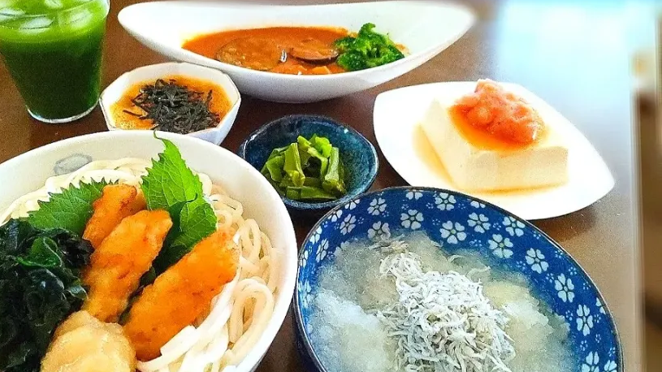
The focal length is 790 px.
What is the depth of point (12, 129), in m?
0.489
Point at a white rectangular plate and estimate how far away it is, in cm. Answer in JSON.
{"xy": [521, 203], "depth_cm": 44.9}
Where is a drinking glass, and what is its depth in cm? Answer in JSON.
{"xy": [49, 36], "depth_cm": 44.5}
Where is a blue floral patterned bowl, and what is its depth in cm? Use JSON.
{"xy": [506, 253], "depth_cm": 38.9}
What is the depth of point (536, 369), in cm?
35.3
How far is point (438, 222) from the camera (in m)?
0.400
